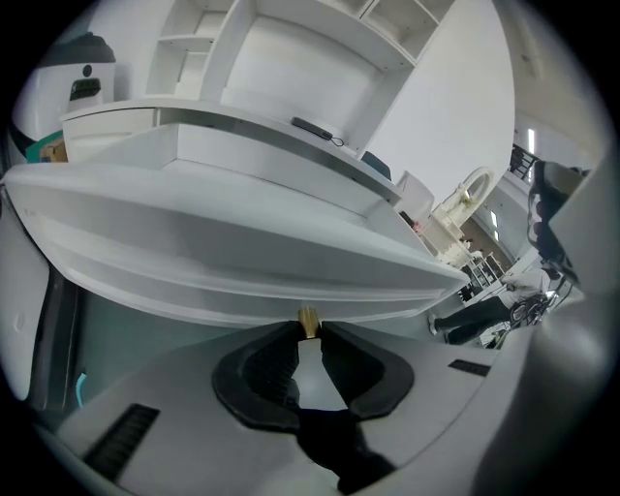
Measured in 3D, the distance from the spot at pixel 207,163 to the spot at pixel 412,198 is one hundred twenty-nine centimetres.
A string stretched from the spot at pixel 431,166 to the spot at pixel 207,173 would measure one hundred forty-one centimetres.
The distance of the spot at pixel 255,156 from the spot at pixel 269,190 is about eight centimetres.
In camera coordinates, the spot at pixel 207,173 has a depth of twenty-three centimetres.
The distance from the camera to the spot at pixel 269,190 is twenty-nine centimetres.
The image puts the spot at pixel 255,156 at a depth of twenty-six centimetres.
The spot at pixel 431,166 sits eighty-seven centimetres from the camera.
